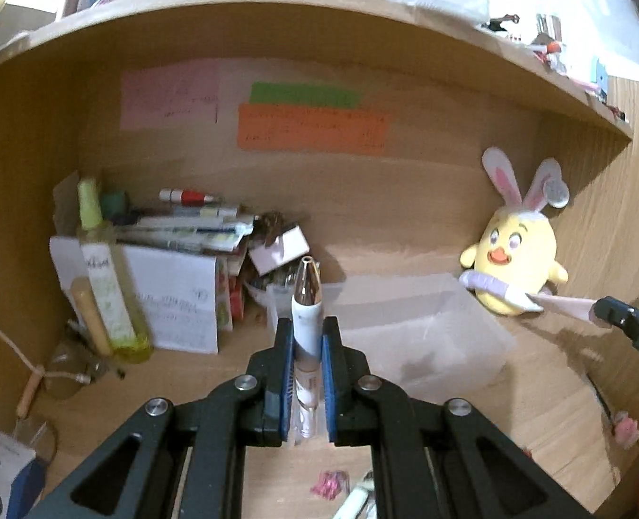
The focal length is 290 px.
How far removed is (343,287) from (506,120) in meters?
0.405

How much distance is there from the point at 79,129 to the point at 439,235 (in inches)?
24.28

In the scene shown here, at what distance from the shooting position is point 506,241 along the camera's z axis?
0.387 meters

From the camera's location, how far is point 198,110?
326mm

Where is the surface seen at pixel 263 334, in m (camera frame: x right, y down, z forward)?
(-0.072, 0.098, 0.366)

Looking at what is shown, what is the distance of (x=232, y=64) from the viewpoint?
30.4 cm

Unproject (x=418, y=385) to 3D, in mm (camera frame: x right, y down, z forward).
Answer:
(88, 111, 228)

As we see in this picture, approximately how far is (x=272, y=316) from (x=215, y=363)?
104 mm

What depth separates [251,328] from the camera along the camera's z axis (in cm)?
37.1

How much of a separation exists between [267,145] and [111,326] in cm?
30.0

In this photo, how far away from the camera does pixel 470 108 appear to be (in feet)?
1.228

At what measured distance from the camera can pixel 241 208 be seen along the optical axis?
403mm

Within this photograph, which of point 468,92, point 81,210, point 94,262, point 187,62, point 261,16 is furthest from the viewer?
point 468,92

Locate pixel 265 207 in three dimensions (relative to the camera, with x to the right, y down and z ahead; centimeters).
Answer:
(-7.8, -7.5, 40.9)

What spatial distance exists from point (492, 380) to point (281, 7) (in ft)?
1.458

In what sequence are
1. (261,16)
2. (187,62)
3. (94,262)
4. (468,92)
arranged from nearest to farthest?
1. (261,16)
2. (94,262)
3. (187,62)
4. (468,92)

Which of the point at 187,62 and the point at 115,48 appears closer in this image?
the point at 115,48

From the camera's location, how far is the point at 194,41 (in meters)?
0.225

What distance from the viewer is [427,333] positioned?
0.386m

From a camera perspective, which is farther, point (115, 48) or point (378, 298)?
point (378, 298)

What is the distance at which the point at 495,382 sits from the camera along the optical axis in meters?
0.304

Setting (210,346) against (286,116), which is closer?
(210,346)

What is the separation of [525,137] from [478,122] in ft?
0.404
